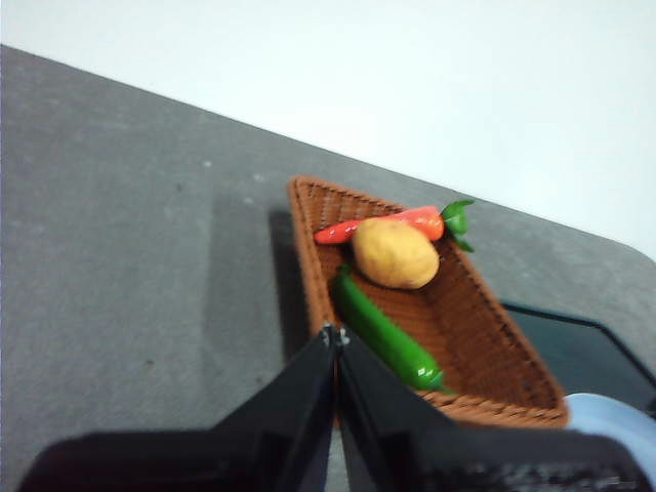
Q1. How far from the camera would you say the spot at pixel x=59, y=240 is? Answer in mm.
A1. 355 mm

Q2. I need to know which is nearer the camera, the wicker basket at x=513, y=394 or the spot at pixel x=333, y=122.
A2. the wicker basket at x=513, y=394

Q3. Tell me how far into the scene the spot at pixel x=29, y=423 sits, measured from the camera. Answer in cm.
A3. 23.7 cm

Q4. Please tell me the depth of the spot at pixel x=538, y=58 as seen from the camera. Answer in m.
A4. 0.788 m

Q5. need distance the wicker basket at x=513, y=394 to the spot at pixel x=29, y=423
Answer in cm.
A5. 32.8 cm

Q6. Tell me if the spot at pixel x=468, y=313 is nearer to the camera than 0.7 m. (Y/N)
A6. Y

